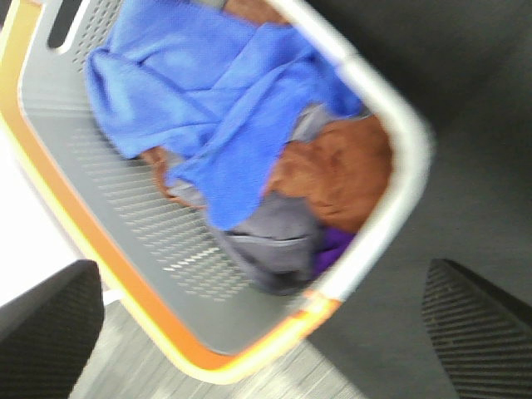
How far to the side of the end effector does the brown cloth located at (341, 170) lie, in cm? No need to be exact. For the brown cloth located at (341, 170): 8cm to the right.
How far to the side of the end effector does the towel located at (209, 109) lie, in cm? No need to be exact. For the towel located at (209, 109): 5cm to the left.
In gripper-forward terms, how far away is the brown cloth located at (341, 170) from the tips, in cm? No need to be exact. About 26cm.
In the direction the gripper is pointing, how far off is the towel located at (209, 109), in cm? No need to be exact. 32cm more.
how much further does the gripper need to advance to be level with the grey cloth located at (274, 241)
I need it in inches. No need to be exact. The grey cloth located at (274, 241): 11in.
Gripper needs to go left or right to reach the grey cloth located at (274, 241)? Right, that's it.
